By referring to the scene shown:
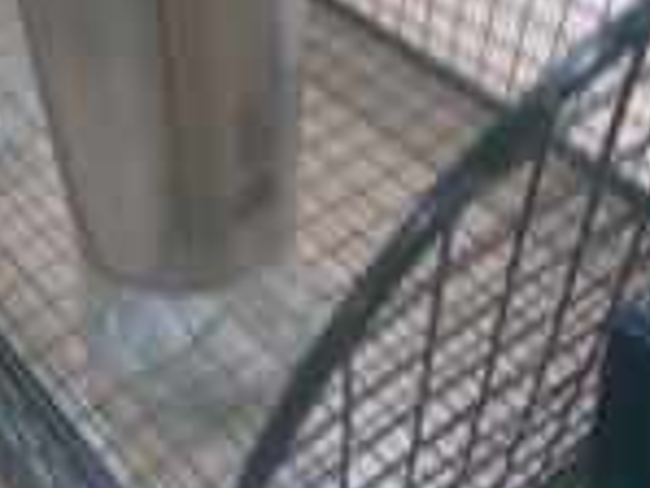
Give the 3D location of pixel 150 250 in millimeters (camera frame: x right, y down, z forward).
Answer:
(-37, 1, 199)

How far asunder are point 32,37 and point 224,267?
0.215 ft

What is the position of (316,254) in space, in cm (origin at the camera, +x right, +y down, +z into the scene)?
(-0.4, 0.4, 29.6)

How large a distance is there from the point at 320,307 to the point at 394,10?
154mm

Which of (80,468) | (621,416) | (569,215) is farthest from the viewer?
(569,215)

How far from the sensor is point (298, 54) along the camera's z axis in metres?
0.188

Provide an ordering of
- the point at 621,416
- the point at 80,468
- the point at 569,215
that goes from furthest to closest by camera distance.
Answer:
1. the point at 569,215
2. the point at 80,468
3. the point at 621,416

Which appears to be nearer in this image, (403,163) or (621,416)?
(621,416)

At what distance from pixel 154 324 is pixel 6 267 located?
0.092 m

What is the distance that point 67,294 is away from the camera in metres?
0.281

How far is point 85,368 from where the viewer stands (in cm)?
26.2

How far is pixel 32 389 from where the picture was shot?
145mm

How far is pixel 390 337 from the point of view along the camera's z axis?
27.7 centimetres

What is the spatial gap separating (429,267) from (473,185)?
19.9cm

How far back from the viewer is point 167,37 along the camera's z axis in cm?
15.9

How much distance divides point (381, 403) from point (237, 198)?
91 millimetres

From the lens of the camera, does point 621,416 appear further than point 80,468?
No

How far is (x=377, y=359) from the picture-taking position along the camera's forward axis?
264 millimetres

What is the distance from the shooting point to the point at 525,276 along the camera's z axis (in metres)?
0.286

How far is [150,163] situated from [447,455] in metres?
0.119

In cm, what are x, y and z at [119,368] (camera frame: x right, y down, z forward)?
(-5.2, 3.1, 23.4)

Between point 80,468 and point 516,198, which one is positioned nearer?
point 80,468

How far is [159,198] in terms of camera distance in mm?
187
